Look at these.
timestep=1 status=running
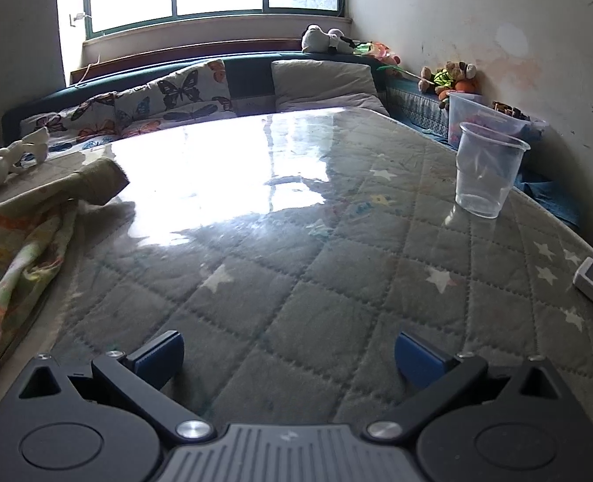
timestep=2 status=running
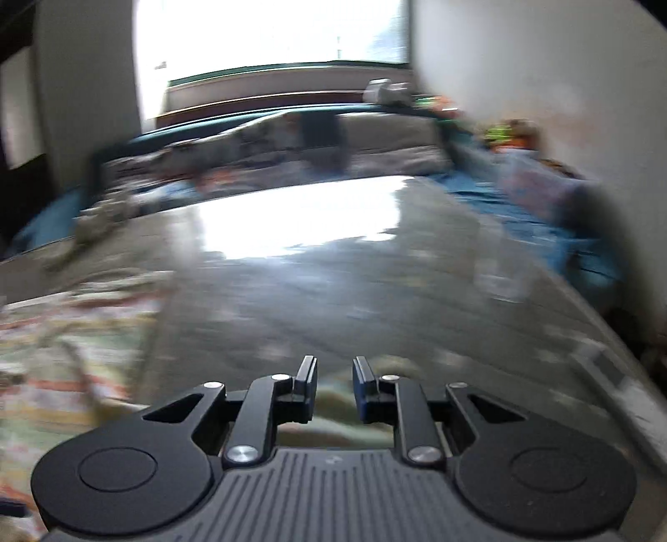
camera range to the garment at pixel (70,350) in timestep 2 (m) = 0.24
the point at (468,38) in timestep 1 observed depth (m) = 1.32
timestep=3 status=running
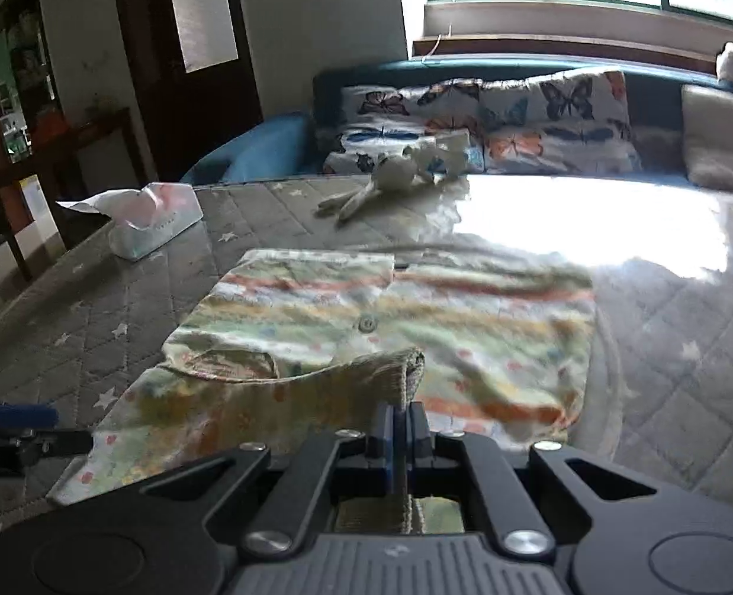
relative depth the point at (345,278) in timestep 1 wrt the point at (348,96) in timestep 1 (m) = -1.44
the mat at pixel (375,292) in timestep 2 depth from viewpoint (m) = 0.31
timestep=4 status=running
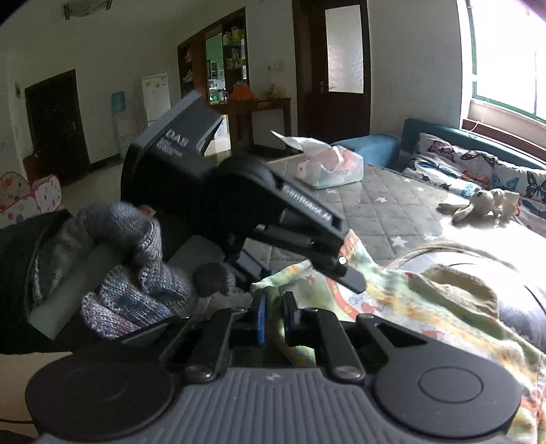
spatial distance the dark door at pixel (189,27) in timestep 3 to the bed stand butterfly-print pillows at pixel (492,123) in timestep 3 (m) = 1.99
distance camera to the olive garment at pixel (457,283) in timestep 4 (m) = 0.23
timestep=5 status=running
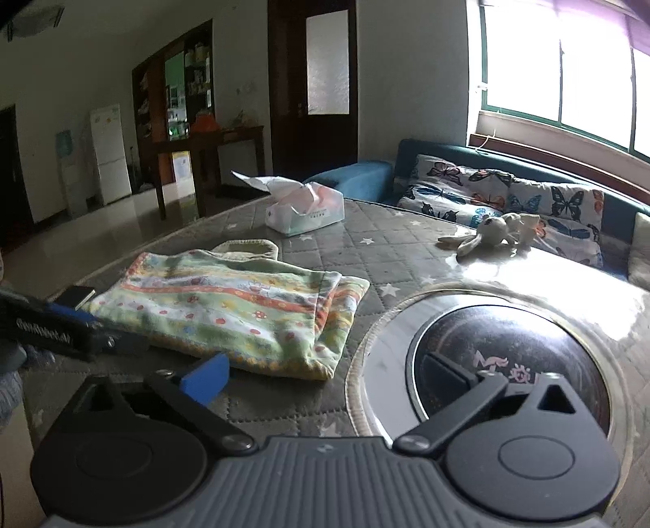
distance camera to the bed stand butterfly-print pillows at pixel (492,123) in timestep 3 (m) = 1.54
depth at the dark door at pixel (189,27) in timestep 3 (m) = 2.19
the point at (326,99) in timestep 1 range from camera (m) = 1.65
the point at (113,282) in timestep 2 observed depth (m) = 0.34
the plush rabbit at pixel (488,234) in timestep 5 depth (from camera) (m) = 0.45
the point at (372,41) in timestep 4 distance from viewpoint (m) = 1.48
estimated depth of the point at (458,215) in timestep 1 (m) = 0.27
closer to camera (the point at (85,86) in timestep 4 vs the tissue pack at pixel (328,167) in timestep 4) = tissue pack at pixel (328,167) in timestep 4
